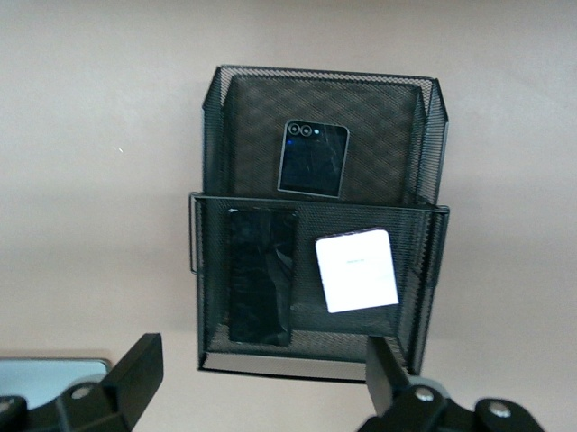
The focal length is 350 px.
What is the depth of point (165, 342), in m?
0.55
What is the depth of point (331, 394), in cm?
56.2
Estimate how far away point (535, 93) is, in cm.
44.7
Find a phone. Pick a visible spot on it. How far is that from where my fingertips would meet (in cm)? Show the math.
Where the fingertips would meet: at (267, 344), depth ~ 16.4 cm
Phone: at (261, 233), depth ~ 38.1 cm
Forward = object depth - fingertip depth = 38.1 - 16.4 = 21.7 cm
Right of the fingertips ~ -2.1 cm
Down from the fingertips ~ -4.2 cm
Total distance = sqrt(forward**2 + right**2 + down**2) = sqrt(21.7**2 + (-2.1)**2 + (-4.2)**2) = 22.2 cm
